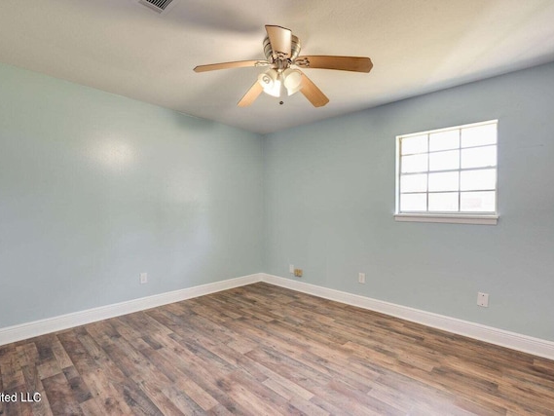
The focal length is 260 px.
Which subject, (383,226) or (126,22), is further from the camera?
(383,226)

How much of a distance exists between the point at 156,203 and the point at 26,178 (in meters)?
1.22

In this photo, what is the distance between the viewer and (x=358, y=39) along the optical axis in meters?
1.96

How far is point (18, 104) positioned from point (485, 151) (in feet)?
14.4

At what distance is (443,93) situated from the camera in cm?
279

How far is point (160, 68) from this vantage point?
233 cm

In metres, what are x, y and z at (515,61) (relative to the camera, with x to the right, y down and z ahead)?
(1.95, -1.20, 2.26)

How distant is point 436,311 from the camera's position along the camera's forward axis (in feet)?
9.24

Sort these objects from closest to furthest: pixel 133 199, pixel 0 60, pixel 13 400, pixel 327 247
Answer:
pixel 13 400
pixel 0 60
pixel 133 199
pixel 327 247

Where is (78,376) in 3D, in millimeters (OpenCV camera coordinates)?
(-1436, 1213, 1850)

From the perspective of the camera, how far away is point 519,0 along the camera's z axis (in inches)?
63.0

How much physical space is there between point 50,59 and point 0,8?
2.01 feet

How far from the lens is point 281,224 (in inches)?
169

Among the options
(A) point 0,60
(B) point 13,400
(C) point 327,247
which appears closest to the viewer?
(B) point 13,400

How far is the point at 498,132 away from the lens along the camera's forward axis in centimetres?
250

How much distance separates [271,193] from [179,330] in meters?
2.52

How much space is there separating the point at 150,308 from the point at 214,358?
1.42 metres

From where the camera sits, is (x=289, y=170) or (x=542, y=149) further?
(x=289, y=170)

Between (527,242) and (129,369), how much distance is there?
3421mm

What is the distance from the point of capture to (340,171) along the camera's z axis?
3578mm

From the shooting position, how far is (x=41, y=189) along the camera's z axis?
2.43 m

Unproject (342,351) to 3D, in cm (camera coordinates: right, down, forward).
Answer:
(56, 123, 231)

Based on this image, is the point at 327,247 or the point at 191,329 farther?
the point at 327,247
